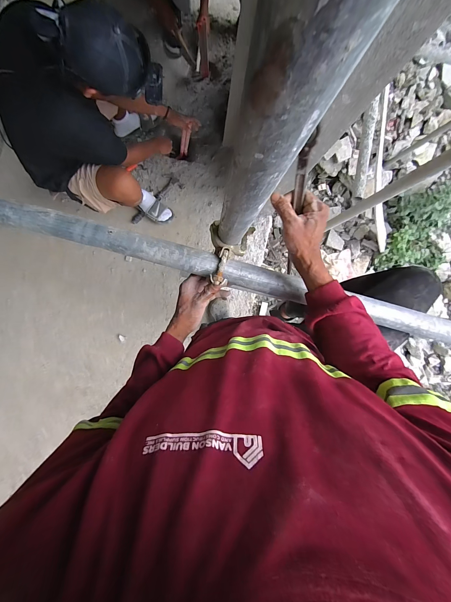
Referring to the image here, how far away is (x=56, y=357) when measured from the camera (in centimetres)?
135.3

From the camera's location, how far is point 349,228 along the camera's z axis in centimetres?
249.4

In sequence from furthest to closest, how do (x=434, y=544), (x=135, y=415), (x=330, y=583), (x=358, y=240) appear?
(x=358, y=240)
(x=135, y=415)
(x=434, y=544)
(x=330, y=583)

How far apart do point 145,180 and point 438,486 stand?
59.49 inches

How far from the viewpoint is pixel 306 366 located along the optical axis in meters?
0.330

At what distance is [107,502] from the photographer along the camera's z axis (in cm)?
16.6

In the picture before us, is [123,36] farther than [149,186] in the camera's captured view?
No

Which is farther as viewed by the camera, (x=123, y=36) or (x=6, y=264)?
(x=6, y=264)

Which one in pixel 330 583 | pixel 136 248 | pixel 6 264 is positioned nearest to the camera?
pixel 330 583

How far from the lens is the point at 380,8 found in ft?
0.242

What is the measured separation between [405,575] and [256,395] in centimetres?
14.2

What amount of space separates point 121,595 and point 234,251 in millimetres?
428

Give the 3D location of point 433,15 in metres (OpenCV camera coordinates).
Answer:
(0.310, -0.431, 0.364)

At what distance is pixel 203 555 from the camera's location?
0.138 metres

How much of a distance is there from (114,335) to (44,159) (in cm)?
86.5

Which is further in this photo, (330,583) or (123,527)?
(123,527)

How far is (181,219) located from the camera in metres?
1.349

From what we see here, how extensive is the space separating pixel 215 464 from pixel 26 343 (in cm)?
160.4

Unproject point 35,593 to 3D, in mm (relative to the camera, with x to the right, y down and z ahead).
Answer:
(-95, 144, 126)

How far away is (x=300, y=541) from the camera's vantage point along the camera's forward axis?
5.45 inches

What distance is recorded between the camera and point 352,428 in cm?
22.0

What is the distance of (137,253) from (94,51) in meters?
0.516

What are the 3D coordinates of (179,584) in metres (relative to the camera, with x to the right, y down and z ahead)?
(-0.023, 0.138, 0.129)
